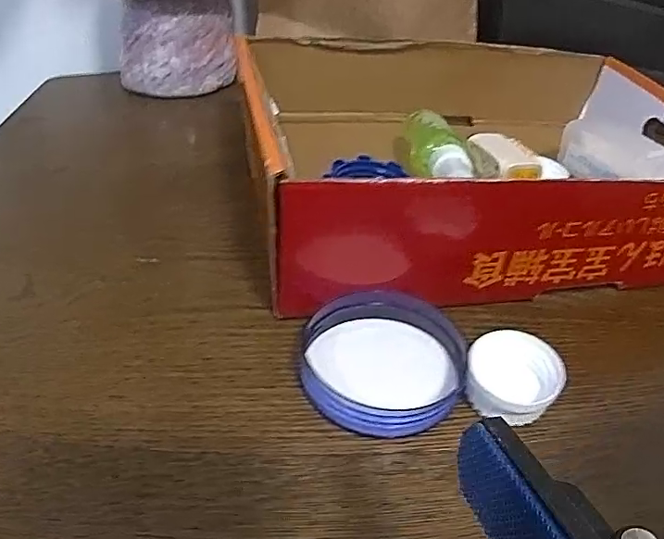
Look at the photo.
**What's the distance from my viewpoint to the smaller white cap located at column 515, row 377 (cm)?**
Roughly 21.0 cm.

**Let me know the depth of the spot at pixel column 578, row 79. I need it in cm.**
Roughly 44.8 cm.

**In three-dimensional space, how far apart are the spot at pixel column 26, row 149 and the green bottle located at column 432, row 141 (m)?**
Roughly 0.288 m.

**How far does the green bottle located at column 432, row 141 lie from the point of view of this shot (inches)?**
Roughly 12.4 in.

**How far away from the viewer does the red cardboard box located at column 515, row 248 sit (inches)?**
Roughly 9.7 in.

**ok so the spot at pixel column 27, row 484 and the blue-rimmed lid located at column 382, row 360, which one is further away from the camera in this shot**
The blue-rimmed lid located at column 382, row 360.

